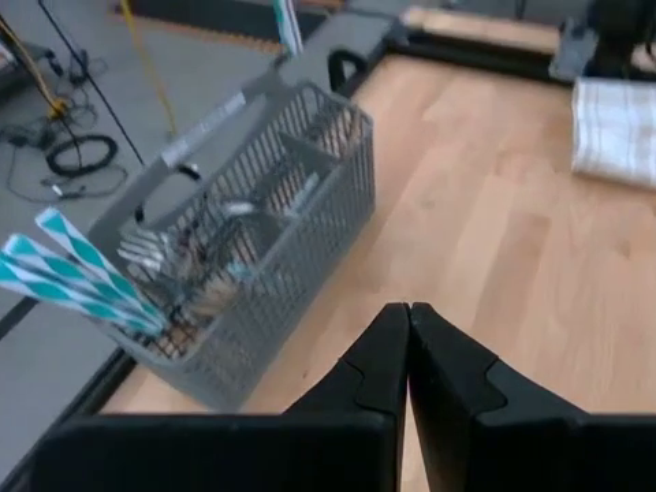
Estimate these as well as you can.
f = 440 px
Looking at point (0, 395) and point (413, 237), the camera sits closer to point (413, 237).
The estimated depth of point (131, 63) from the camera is 8.6 ft.
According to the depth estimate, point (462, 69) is 2.5 ft from the camera.
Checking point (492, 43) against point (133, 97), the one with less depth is point (492, 43).
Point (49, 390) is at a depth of 4.7 ft.
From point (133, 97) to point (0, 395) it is 5.1 ft.
